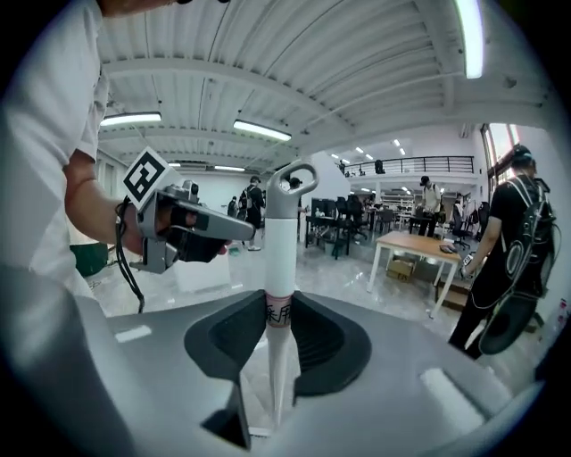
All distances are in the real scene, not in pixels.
> How much is the distance from the spot at pixel (255, 118) to the spot at pixel (255, 125)? Roughly is fine.
0.4 m.
> How much is the distance from the spot at pixel (318, 273) to the spot at pixel (382, 269)? Roughly is fine.
1.3 m.
> How much is the distance from the spot at pixel (365, 236) to the spot at pixel (343, 135)? Roughly is fine.
2.5 m.
> i need the depth for the spot at pixel (382, 269)
Roughly is fine.
2.2 m.
> Camera distance of the spot at pixel (343, 135)? Roughly is fine.
2.5 m.
